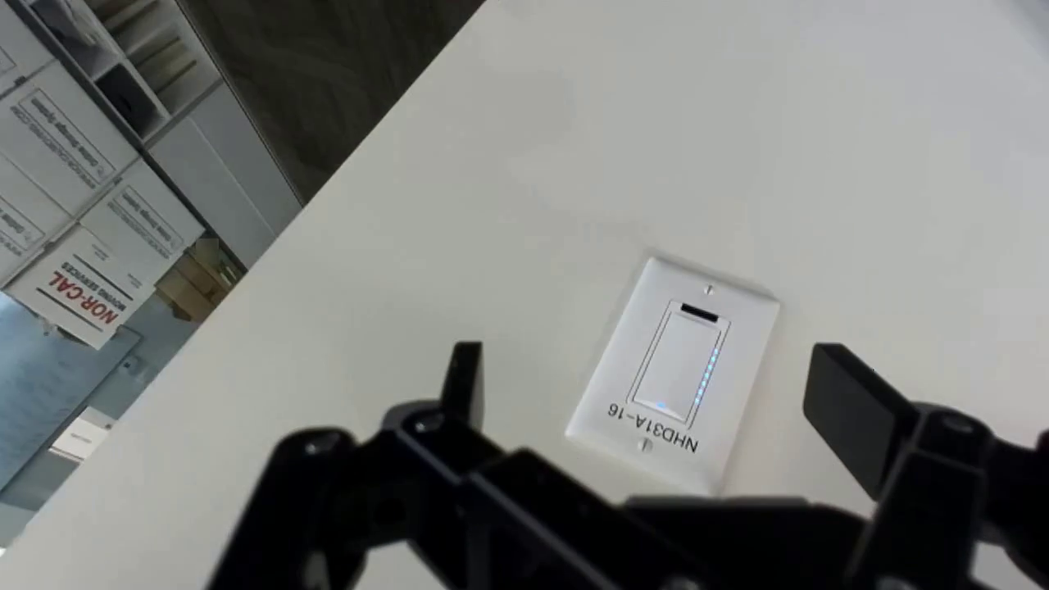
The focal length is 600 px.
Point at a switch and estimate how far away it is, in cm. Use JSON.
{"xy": [675, 371], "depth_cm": 31.2}
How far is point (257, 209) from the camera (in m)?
2.566
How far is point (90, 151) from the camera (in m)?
1.876
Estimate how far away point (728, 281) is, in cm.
34.5
